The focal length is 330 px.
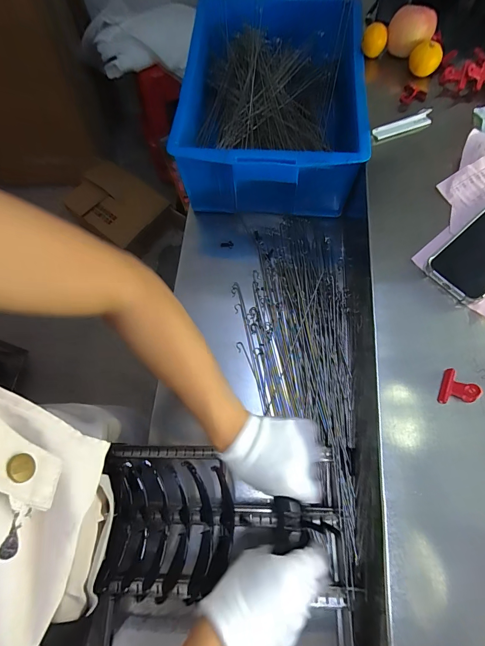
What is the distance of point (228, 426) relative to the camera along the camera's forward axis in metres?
0.369

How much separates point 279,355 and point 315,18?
68.9 centimetres

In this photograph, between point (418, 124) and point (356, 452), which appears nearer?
point (356, 452)

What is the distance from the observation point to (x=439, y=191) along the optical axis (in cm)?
45.7

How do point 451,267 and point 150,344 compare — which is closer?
point 150,344

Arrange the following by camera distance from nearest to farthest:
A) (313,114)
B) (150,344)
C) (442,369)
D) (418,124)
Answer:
(150,344), (442,369), (418,124), (313,114)

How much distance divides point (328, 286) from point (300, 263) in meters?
0.071

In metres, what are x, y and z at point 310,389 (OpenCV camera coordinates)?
(0.104, 0.102, 0.497)

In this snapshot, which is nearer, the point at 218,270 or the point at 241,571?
the point at 241,571

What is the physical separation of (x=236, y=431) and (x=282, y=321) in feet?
0.766

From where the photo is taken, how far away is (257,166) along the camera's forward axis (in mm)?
495

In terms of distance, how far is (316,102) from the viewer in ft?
1.956

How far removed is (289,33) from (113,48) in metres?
0.935

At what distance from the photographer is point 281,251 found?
1.954ft

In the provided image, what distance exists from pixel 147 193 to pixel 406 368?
1302 millimetres

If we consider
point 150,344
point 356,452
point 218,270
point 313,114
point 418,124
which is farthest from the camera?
point 218,270

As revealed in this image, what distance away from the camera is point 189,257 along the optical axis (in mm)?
743

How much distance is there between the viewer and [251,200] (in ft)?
1.953

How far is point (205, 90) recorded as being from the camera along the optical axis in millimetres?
627

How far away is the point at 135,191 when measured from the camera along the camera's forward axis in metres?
1.393

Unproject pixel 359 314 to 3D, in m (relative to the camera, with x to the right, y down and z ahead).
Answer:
(0.191, -0.013, 0.528)

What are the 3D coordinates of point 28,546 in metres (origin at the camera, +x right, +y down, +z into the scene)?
(-0.150, 0.158, 0.233)

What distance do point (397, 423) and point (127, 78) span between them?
1.558 metres
